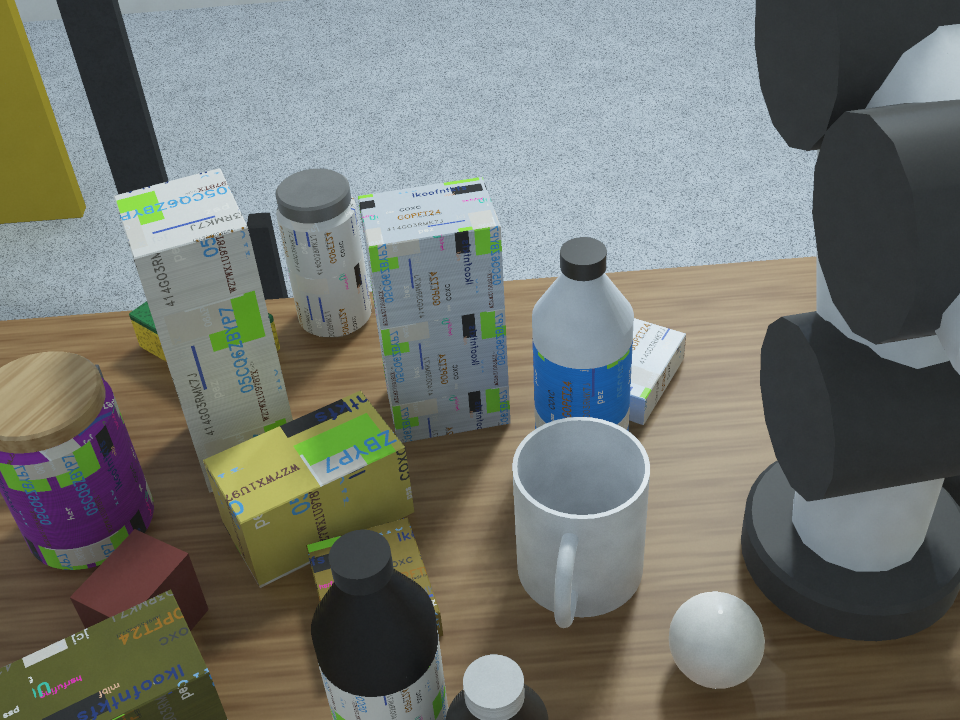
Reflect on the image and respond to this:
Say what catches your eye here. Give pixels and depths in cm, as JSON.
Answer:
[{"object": "mug", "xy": [594, 543], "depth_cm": 68.3}]

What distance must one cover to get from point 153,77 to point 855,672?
2.94 m

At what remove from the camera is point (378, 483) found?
767mm

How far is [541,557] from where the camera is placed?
2.319ft

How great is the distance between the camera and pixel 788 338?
64.5cm

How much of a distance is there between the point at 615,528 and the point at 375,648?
0.18 metres

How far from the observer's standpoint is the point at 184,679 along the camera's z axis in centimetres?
62.5

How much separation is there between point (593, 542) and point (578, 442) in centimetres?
8.1

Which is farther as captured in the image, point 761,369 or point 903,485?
point 761,369

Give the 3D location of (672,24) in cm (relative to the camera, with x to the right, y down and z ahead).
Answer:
(55.7, -97.1, 328.2)

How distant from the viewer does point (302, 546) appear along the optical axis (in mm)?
763

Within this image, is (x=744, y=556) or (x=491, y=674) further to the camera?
(x=744, y=556)

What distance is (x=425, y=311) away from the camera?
777 millimetres

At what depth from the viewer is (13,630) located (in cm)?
75.0

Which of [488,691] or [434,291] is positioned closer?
[488,691]

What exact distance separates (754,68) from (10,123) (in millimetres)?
1887

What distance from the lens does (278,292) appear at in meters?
2.32

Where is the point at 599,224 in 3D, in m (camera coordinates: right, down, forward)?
(0.272, -0.308, 2.577)
